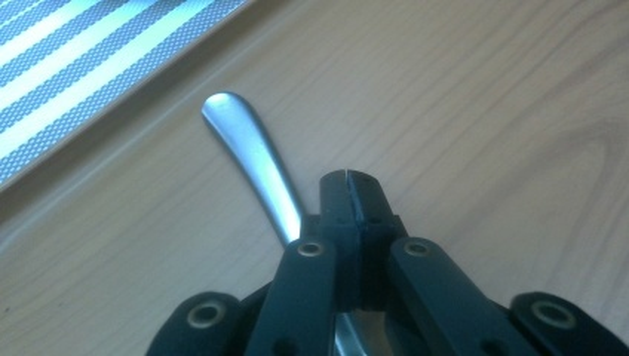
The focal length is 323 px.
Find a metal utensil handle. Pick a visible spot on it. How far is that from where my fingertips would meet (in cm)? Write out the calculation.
Where the fingertips would meet: at (342, 199), depth ~ 11.4 cm
Metal utensil handle: at (248, 159), depth ~ 11.9 cm
Forward = object depth - fingertip depth = 11.9 - 11.4 = 0.5 cm
Right of the fingertips ~ -3.4 cm
Down from the fingertips ~ -1.4 cm
Total distance = sqrt(forward**2 + right**2 + down**2) = sqrt(0.5**2 + (-3.4)**2 + (-1.4)**2) = 3.7 cm
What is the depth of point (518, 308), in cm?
5.7
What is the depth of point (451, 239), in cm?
11.2
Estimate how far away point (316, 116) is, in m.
0.129
